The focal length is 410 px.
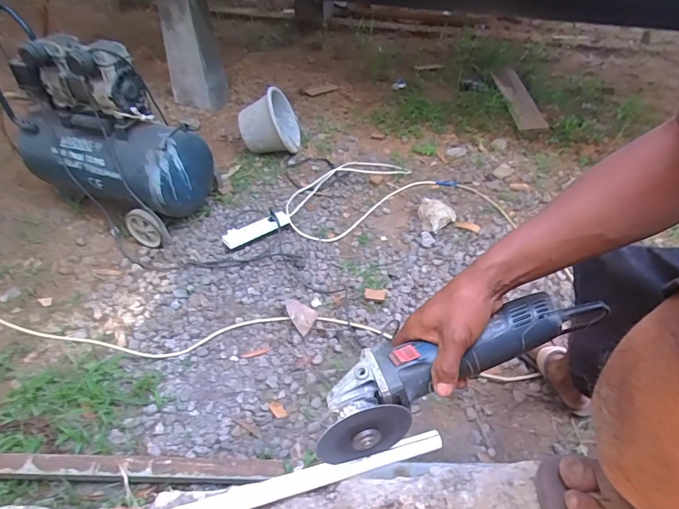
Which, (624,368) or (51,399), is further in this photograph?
(51,399)

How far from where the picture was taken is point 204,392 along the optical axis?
0.992 metres

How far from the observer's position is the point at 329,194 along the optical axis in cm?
163.7

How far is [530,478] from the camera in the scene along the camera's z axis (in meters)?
0.420

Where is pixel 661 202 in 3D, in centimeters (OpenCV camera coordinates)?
(29.8, -4.8, 37.7)

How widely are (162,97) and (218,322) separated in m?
1.588

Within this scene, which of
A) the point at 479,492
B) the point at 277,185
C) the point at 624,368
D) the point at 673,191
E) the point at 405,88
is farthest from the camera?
the point at 405,88

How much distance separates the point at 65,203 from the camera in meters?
1.488

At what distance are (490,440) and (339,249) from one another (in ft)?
2.427

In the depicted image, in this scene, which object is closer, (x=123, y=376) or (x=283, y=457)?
(x=283, y=457)

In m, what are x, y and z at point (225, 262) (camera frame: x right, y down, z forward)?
(-0.365, 0.024, 1.307)

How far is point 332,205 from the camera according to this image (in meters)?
1.595

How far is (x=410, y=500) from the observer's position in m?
0.410

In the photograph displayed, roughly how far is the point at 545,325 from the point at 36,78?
57.79 inches

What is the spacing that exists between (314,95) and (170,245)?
1333 millimetres

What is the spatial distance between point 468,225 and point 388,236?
29.3 centimetres

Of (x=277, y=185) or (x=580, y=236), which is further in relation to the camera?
(x=277, y=185)

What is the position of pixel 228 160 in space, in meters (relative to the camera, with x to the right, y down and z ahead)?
(-0.486, -0.412, 1.781)

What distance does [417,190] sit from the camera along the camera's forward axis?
166.7 centimetres

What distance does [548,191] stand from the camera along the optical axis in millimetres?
1628

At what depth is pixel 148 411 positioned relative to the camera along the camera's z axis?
0.939m

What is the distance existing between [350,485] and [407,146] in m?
1.699

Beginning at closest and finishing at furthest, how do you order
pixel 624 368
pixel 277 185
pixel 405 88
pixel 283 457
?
pixel 624 368 → pixel 283 457 → pixel 277 185 → pixel 405 88
